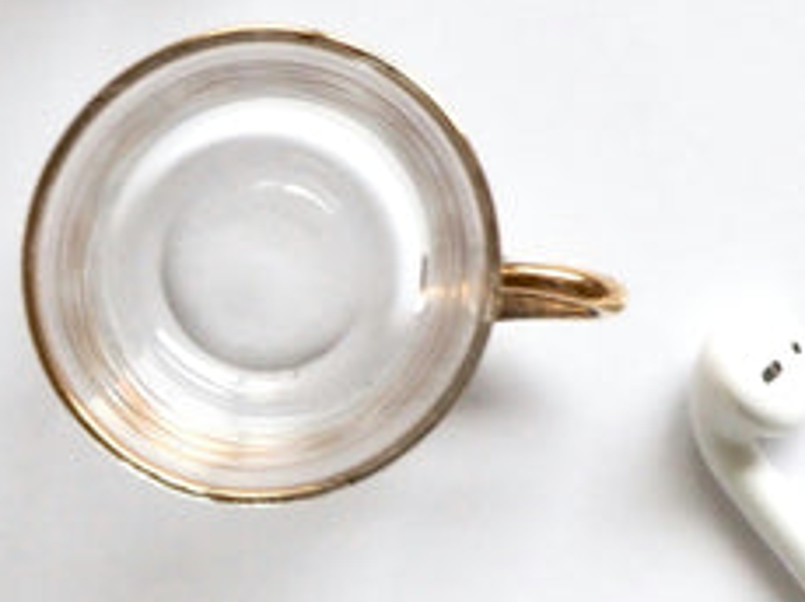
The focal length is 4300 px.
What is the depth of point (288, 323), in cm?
51.6
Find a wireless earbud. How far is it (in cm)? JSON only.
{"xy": [740, 435], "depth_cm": 51.3}
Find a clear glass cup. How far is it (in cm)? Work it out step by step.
Pixel: (267, 267)
Edges: (22, 260), (617, 288)
Apparent span = sqrt((617 - 22)**2 + (288 - 260)**2) = 596 px
True span ~ 7.1 cm
Depth = focal length * true span / apparent span = 4300 * 7.1 / 596 = 51.2 cm
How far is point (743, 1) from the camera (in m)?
0.518
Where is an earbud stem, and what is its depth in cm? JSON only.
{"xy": [799, 537], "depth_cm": 51.5}
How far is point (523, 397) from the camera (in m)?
0.519
